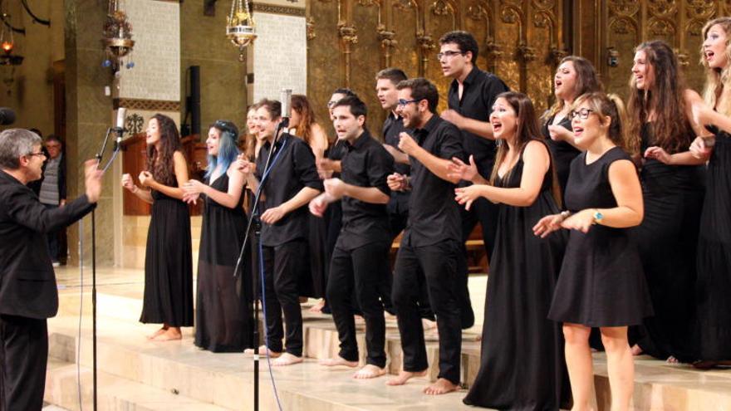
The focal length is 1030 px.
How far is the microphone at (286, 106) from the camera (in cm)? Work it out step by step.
Edges: (286, 88), (286, 127)
True size across the view: about 17.4 cm
Size in pixels = 127 - 88 = 39 px
Distance = focal length * true size / size in pixels = 1030 * 17.4 / 39 = 459.5 cm
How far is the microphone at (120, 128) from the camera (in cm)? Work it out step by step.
Edges: (121, 107), (118, 150)
True size across the view: about 21.8 cm
Size in pixels = sqrt((121 - 118)^2 + (150 - 107)^2) = 43 px
Distance = focal length * true size / size in pixels = 1030 * 21.8 / 43 = 522.2 cm
